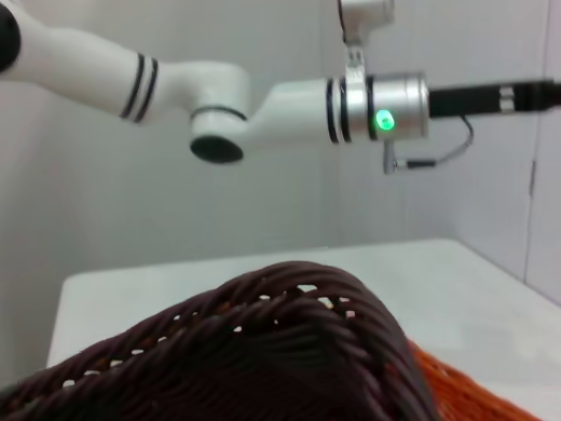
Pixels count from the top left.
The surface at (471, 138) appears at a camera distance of 0.910 m.
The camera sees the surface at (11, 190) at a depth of 1.164 m.
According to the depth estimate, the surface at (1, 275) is 1.203 m from the camera.
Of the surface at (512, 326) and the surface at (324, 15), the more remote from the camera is the surface at (324, 15).
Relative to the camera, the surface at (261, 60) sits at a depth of 1.223 m.
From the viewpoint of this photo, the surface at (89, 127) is 1.162 m away.
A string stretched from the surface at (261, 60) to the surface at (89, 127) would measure 0.339 m.
